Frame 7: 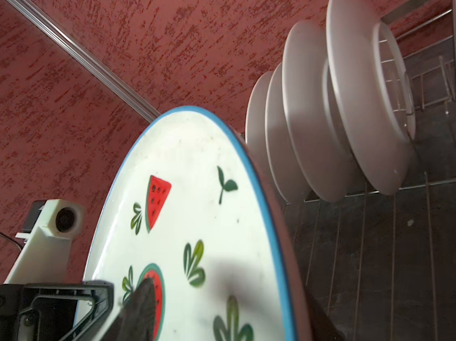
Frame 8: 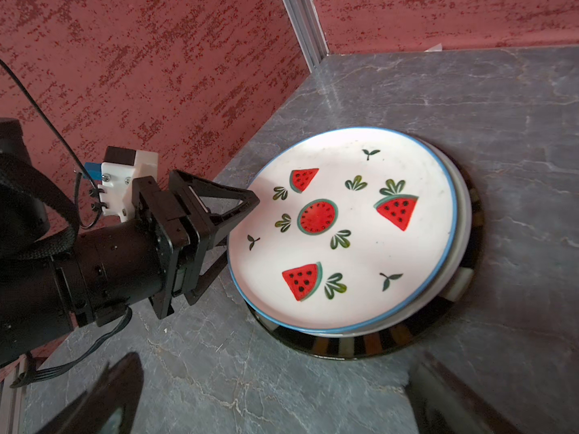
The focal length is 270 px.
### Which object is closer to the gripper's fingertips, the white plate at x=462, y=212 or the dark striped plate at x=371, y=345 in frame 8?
The dark striped plate

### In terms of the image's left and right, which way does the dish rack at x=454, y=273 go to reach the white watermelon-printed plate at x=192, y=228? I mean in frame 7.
Left

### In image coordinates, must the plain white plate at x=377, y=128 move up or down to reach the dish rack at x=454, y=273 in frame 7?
Down

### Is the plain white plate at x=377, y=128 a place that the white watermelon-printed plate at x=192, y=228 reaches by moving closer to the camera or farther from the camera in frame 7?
Farther

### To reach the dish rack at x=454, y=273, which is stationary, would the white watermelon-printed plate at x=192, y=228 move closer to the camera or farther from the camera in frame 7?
Farther

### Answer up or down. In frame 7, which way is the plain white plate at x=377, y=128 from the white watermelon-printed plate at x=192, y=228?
Up

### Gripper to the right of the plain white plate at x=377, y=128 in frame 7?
No

